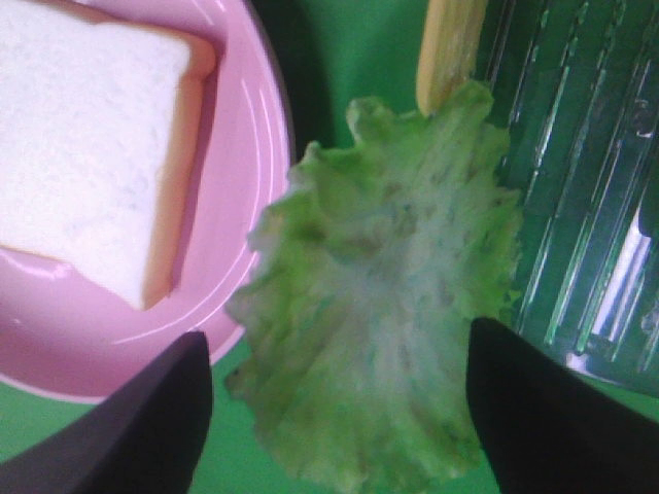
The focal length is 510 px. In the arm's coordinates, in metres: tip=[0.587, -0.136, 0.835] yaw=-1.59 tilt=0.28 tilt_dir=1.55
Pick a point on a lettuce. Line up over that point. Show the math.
Lettuce: at (381, 308)
Where the gripper would land: (345, 328)
Offset right in the image ≈ 0.008 m
Offset up in the image ≈ 0.001 m
Image right, in the arm's axes = (cos(yaw), sin(yaw)) = (cos(-1.59), sin(-1.59)) = (-0.019, -1.000)
Image up, in the arm's axes = (-sin(yaw), cos(yaw)) = (1.000, -0.019)
Move = offset right * image right + offset up * image up = 0.008 * (-0.019, -1.000) + 0.001 * (1.000, -0.019) = (0.001, -0.008) m
Goal = tip + move = (0.587, -0.136) + (0.001, -0.008) = (0.588, -0.144) m
Length of the move = sqrt(0.001^2 + (-0.008)^2) = 0.008 m
Lined up to begin with (within 0.02 m)? 0.008 < 0.02, so yes
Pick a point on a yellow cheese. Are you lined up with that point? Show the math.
Yellow cheese: at (448, 46)
Where the gripper would land: (345, 328)
Offset right in the image ≈ 0.020 m
Offset up in the image ≈ 0.069 m
Image right, in the arm's axes = (cos(yaw), sin(yaw)) = (cos(-1.59), sin(-1.59)) = (-0.019, -1.000)
Image up, in the arm's axes = (-sin(yaw), cos(yaw)) = (1.000, -0.019)
Move = offset right * image right + offset up * image up = 0.020 * (-0.019, -1.000) + 0.069 * (1.000, -0.019) = (0.069, -0.021) m
Goal = tip + move = (0.587, -0.136) + (0.069, -0.021) = (0.656, -0.157) m
Length of the move = sqrt(0.069^2 + (-0.021)^2) = 0.072 m
Lined up (within 0.02 m)? 0.072 >= 0.02, so no
